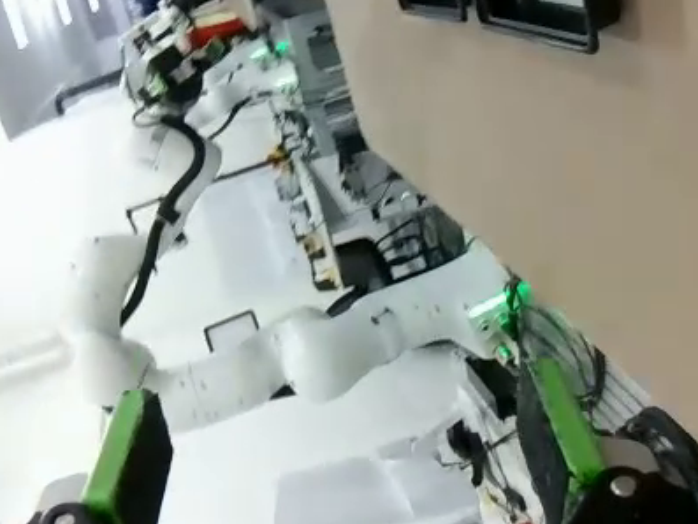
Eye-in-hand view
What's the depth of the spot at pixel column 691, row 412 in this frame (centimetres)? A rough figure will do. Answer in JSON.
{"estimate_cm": 37}
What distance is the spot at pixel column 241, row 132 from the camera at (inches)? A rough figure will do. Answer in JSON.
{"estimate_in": 128}
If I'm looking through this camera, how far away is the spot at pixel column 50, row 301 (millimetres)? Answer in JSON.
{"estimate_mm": 4521}
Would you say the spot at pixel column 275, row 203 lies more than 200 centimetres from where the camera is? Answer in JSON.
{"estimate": true}
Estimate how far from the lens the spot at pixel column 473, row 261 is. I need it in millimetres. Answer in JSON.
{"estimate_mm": 1038}
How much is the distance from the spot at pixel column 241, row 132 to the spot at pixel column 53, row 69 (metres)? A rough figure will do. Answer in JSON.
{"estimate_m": 3.38}
